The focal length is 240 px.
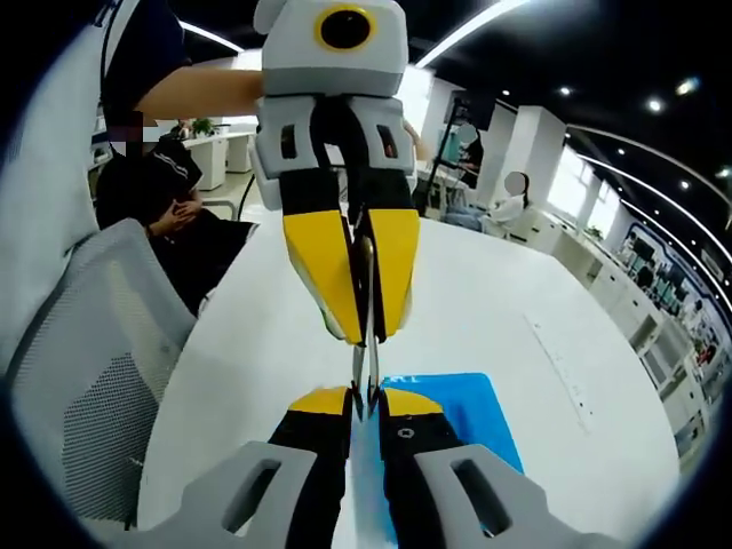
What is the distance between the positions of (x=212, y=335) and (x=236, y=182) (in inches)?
138.10

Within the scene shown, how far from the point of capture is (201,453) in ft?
0.45

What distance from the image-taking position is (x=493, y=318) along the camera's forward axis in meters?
0.40

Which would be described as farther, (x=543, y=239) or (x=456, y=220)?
(x=543, y=239)

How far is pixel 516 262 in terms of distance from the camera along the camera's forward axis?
68.1 centimetres

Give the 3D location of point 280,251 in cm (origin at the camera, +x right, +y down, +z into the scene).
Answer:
(-16.5, -5.4, 43.3)

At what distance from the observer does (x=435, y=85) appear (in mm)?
3065

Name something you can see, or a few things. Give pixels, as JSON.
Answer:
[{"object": "tweezers", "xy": [364, 368]}]

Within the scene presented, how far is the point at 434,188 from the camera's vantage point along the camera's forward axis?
2210mm

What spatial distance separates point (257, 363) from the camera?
0.24m

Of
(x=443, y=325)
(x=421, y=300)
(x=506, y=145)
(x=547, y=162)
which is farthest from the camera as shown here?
(x=506, y=145)

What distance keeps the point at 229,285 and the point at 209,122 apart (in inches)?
145.27

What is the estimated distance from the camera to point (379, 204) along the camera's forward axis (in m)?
0.09

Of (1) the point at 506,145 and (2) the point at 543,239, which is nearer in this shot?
(2) the point at 543,239

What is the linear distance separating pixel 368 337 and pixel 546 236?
340.6 cm

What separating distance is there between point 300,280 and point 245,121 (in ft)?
14.92

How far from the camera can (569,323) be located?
1.496 feet

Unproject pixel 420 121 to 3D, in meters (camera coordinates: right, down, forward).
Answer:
(0.890, -2.715, 3.457)
